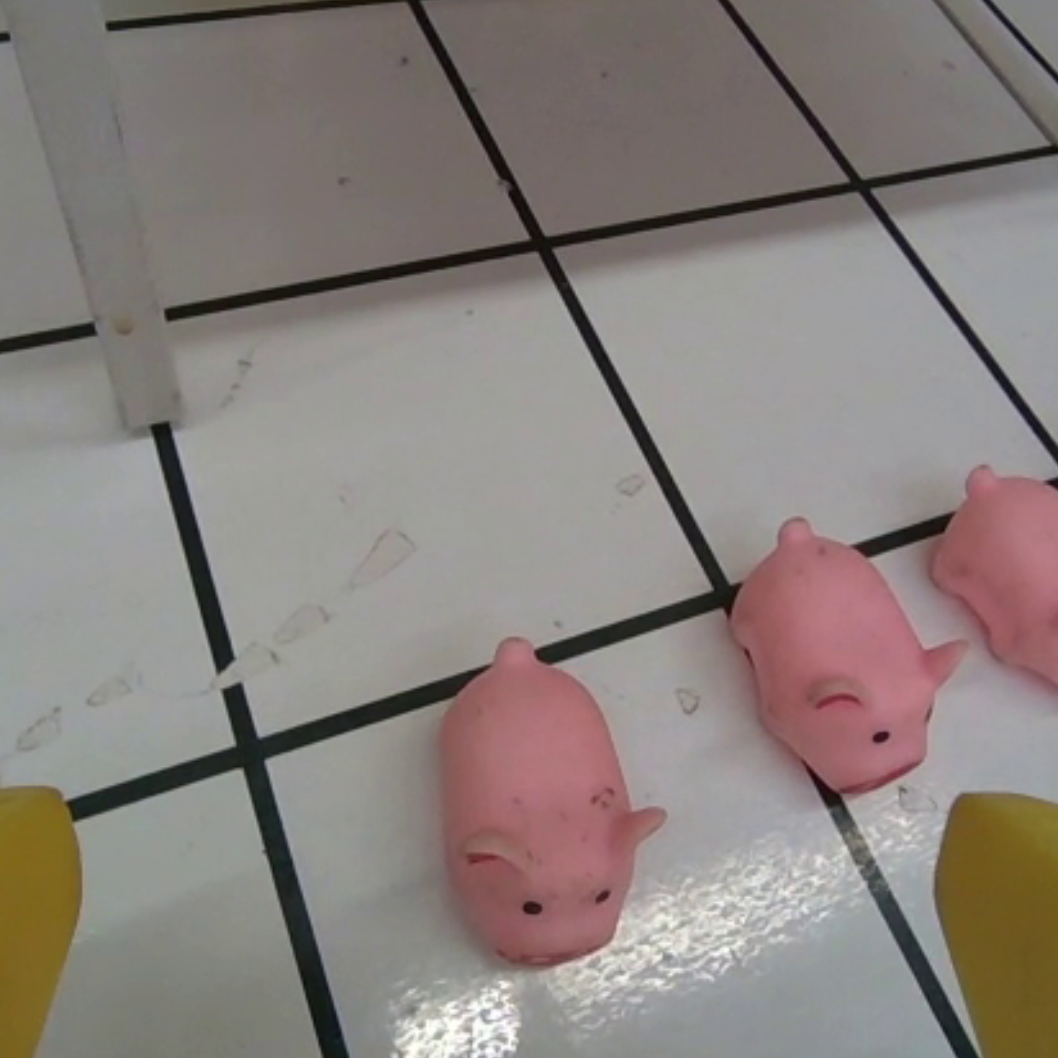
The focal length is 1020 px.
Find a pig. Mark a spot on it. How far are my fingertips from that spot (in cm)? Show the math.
Where the fingertips would meet: at (508, 840), depth ≈ 9.4 cm
Pig: at (537, 805), depth ≈ 15.8 cm
Ahead = object depth - fingertip depth = 15.8 - 9.4 = 6.4 cm
Right of the fingertips ≈ 0.6 cm
Down from the fingertips ≈ 1.8 cm
Distance = sqrt(ahead^2 + right^2 + down^2) = sqrt(6.4^2 + 0.6^2 + 1.8^2) = 6.7 cm
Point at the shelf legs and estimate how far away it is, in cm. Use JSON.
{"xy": [62, 134], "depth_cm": 14.6}
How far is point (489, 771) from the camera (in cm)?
16.1
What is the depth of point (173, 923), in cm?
16.4
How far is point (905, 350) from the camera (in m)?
0.256
